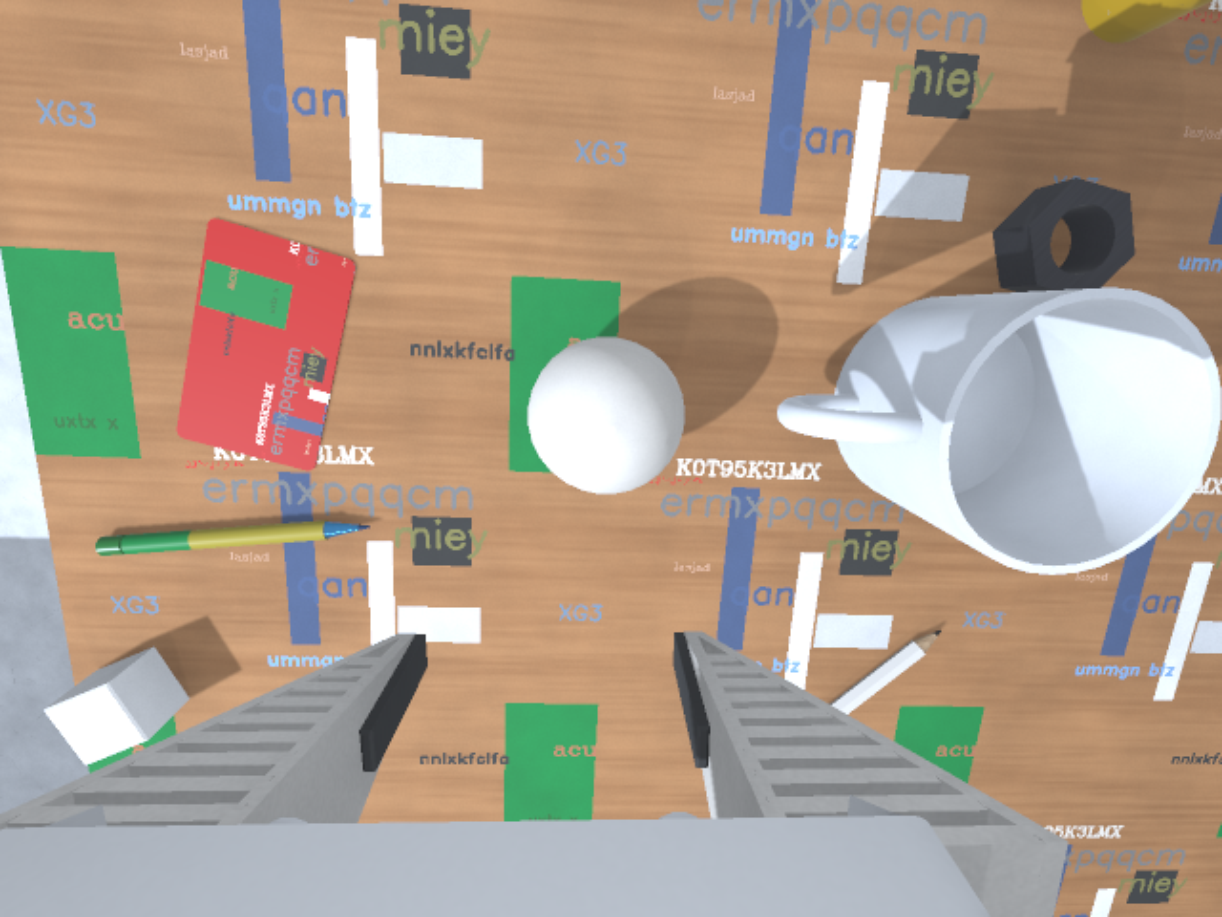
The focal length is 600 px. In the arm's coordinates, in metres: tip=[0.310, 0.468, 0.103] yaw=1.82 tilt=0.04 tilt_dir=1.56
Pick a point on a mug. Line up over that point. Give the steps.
Mug: at (1032, 421)
Going straight down, the gripper lands at: (561, 480)
Error right in the image ≈ 0.199 m
Error up in the image ≈ 0.025 m
Image right, in the arm's axes = (cos(yaw), sin(yaw)) = (cos(1.82), sin(1.82)) = (-0.247, 0.969)
Image up, in the arm's axes = (-sin(yaw), cos(yaw)) = (-0.969, -0.247)
Move = error right × image right + error up × image up = 0.199 × (-0.247, 0.969) + 0.025 × (-0.969, -0.247) = (-0.073, 0.187) m
New position = tip + move = (0.310, 0.468) + (-0.073, 0.187) = (0.237, 0.655) m
Length of the move = √((-0.073)² + 0.187²) = 0.201 m
Already lined up (within 0.02 m)? 0.201 ≥ 0.02, so no
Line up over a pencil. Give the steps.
Pencil: at (884, 673)
Going straight down, the gripper lands at: (561, 480)
Error right in the image ≈ 0.147 m
Error up in the image ≈ -0.092 m
Image right, in the arm's axes = (cos(yaw), sin(yaw)) = (cos(1.82), sin(1.82)) = (-0.247, 0.969)
Image up, in the arm's axes = (-sin(yaw), cos(yaw)) = (-0.969, -0.247)
Move = error right × image right + error up × image up = 0.147 × (-0.247, 0.969) + (-0.092) × (-0.969, -0.247) = (0.053, 0.165) m
New position = tip + move = (0.310, 0.468) + (0.053, 0.165) = (0.363, 0.633) m
Length of the move = √(0.053² + 0.165²) = 0.173 m
Already lined up (within 0.02 m)? 0.173 ≥ 0.02, so no
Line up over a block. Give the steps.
Block: at (117, 705)
Going straight down, the gripper lands at: (561, 480)
Error right in the image ≈ -0.173 m
Error up in the image ≈ -0.081 m
Image right, in the arm's axes = (cos(yaw), sin(yaw)) = (cos(1.82), sin(1.82)) = (-0.247, 0.969)
Image up, in the arm's axes = (-sin(yaw), cos(yaw)) = (-0.969, -0.247)
Move = error right × image right + error up × image up = -0.173 × (-0.247, 0.969) + (-0.081) × (-0.969, -0.247) = (0.121, -0.148) m
New position = tip + move = (0.310, 0.468) + (0.121, -0.148) = (0.431, 0.320) m
Length of the move = √(0.121² + (-0.148)²) = 0.191 m
Already lined up (within 0.02 m)? 0.191 ≥ 0.02, so no
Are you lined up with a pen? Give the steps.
Pen: at (222, 537)
Going straight down, the gripper lands at: (561, 480)
Error right in the image ≈ -0.136 m
Error up in the image ≈ -0.019 m
Image right, in the arm's axes = (cos(yaw), sin(yaw)) = (cos(1.82), sin(1.82)) = (-0.247, 0.969)
Image up, in the arm's axes = (-sin(yaw), cos(yaw)) = (-0.969, -0.247)
Move = error right × image right + error up × image up = -0.136 × (-0.247, 0.969) + (-0.019) × (-0.969, -0.247) = (0.052, -0.127) m
New position = tip + move = (0.310, 0.468) + (0.052, -0.127) = (0.362, 0.341) m
Length of the move = √(0.052² + (-0.127)²) = 0.137 m
Lined up (within 0.02 m)? 0.137 ≥ 0.02, so no
